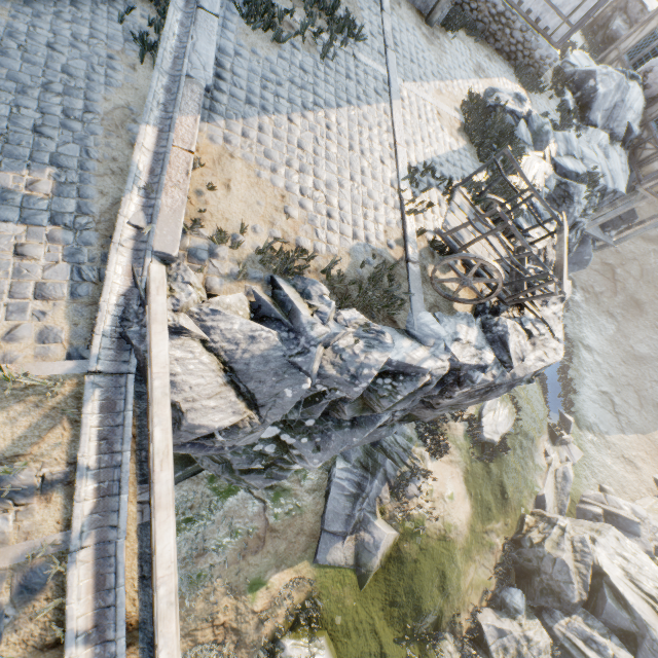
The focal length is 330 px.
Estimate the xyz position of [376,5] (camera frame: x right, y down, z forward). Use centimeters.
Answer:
(125, -843, 858)

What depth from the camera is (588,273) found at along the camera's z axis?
98.5ft

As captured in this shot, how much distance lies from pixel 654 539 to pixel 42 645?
94.6 feet

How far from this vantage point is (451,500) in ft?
46.0

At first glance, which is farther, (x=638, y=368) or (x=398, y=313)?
(x=638, y=368)

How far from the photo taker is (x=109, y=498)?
304cm

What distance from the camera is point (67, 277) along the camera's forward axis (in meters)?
3.65

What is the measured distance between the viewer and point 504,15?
10.8 meters

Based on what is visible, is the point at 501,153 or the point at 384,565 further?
the point at 384,565

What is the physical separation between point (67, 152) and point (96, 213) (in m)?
1.06

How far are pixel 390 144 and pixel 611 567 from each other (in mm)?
21753

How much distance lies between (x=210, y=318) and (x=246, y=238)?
4.79ft

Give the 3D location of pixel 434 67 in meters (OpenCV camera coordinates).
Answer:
(2.91, -7.21, 9.07)

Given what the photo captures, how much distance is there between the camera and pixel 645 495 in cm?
2278

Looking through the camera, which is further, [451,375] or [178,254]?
[451,375]

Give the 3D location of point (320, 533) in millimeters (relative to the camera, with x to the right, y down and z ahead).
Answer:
(-280, 6538, 10539)

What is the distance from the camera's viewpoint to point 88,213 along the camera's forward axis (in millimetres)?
4109

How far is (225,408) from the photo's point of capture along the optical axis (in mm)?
3854

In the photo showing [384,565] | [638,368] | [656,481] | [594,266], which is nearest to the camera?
[384,565]

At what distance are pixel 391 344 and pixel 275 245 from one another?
232cm

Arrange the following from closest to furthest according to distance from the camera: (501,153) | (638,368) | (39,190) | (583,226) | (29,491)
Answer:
(29,491) → (39,190) → (501,153) → (583,226) → (638,368)

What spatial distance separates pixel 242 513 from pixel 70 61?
33.8ft

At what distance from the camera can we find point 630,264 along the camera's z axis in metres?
31.3
